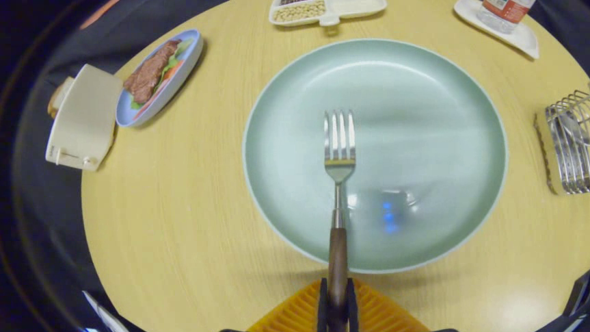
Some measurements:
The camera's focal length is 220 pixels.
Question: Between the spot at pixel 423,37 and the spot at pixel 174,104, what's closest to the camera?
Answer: The spot at pixel 423,37

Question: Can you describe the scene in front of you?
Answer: I'm looking down at a light wooden table with a large pale green plate in the middle and a fork extending over it. Around the plate are a bluish dish with what looks like meat and greens, a white container, a white divided tray, and a wire holder with metal utensils. The area beyond the table is dark.

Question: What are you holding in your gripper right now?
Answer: I'm holding a fork with a brown handle.

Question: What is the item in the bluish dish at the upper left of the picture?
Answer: It looks like a piece of browned meat with some greens.

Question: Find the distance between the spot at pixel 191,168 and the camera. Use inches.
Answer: 8.4 inches

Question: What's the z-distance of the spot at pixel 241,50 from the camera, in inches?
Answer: 9.6 inches

